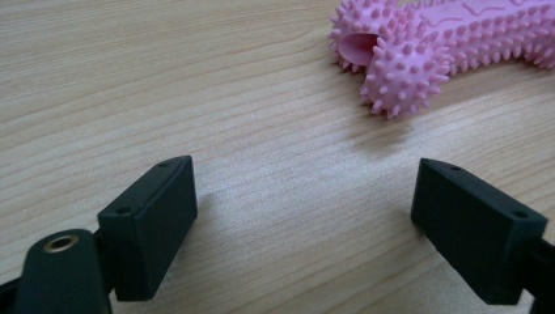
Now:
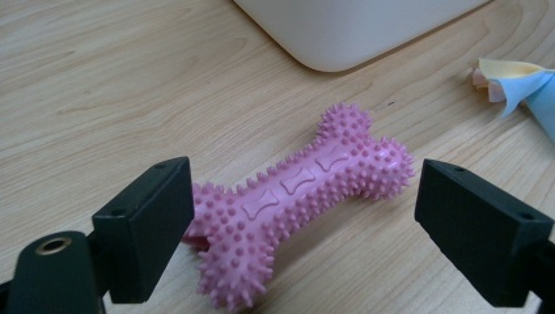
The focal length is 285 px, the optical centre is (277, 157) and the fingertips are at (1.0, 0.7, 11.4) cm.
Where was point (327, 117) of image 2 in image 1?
out of view
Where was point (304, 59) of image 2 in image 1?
out of view
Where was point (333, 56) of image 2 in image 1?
out of view
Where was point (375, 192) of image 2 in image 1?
[551, 59]
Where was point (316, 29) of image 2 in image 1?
out of view
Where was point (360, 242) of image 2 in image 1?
[523, 106]
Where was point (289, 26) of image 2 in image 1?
out of view
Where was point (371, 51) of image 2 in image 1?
out of view
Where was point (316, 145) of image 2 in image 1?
out of view
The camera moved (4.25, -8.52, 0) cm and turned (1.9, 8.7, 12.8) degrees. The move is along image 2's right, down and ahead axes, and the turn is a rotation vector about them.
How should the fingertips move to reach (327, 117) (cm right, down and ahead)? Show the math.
Same point in image 1: out of view, so can't triangulate
Depth ~ 15.4 cm
Right of the camera = (x - centre x) * depth / focal length = (327 - 277) * 15.4 / 285 = 2.7 cm
Down from the camera = (y - centre y) * depth / focal length = (117 - 157) * 15.4 / 285 = -2.2 cm
Offset = (right, down, depth) - fingertips = (2.7, -2.2, 15.4) - (1.0, 0.7, 11.4) = (1.7, -2.9, 4.0) cm
Between the fingers? no
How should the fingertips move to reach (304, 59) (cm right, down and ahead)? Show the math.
Same point in image 1: out of view, so can't triangulate
Depth ~ 19.7 cm
Right of the camera = (x - centre x) * depth / focal length = (304 - 277) * 19.7 / 285 = 1.9 cm
Down from the camera = (y - centre y) * depth / focal length = (59 - 157) * 19.7 / 285 = -6.8 cm
Offset = (right, down, depth) - fingertips = (1.9, -6.8, 19.7) - (1.0, 0.7, 11.4) = (0.9, -7.5, 8.3) cm
Between the fingers? no
